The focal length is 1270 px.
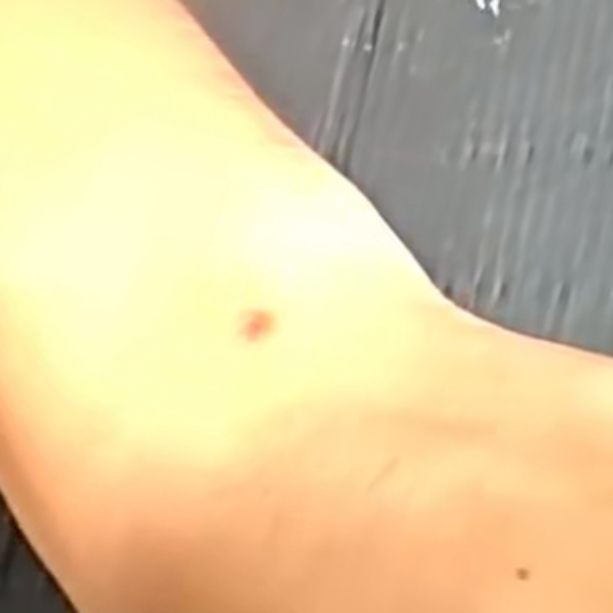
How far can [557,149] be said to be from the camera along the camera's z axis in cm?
22.4

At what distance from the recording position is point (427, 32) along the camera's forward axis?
0.227 metres

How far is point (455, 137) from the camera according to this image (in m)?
0.225

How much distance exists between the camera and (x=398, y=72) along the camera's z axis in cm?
22.6

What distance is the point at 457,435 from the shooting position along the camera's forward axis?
0.137 meters

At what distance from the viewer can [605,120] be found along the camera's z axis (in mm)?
224

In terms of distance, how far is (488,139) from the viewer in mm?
225
